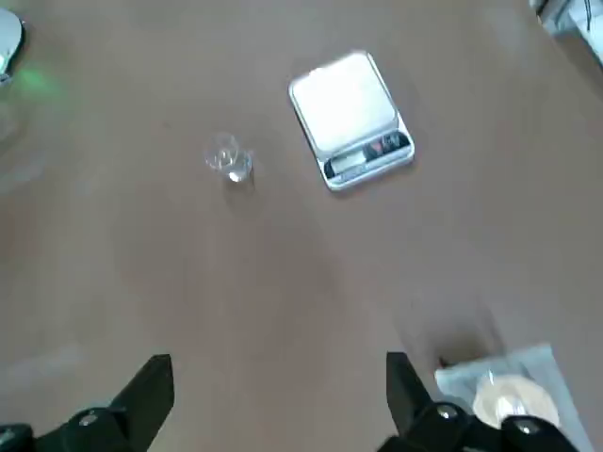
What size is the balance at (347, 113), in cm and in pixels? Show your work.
Actual span: about 20.5 cm
Opposite edges: (326, 65), (375, 176)
Span in pixels = sqrt((375 - 326)^2 + (176 - 65)^2) = 121 px
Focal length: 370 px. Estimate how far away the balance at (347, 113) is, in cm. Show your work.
Depth = focal length * actual span / span in pixels = 370 * 20.5 / 121 = 62.7 cm
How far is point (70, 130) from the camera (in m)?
0.744
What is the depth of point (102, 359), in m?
0.635
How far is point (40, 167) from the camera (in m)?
0.743
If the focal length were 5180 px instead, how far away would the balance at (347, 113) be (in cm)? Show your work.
Depth = focal length * actual span / span in pixels = 5180 * 20.5 / 121 = 877.6 cm
